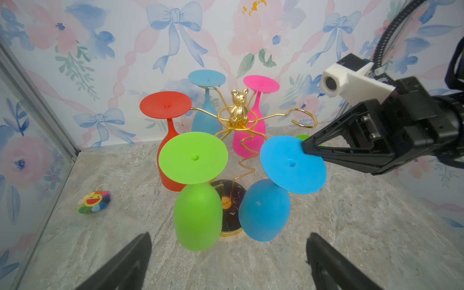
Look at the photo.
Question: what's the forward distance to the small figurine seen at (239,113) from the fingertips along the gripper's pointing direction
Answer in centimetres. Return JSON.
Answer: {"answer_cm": 19.3}

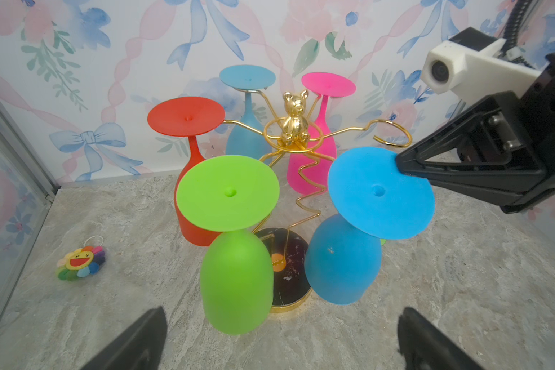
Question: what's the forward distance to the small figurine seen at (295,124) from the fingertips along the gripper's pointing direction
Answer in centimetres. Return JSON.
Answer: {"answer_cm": 19.3}

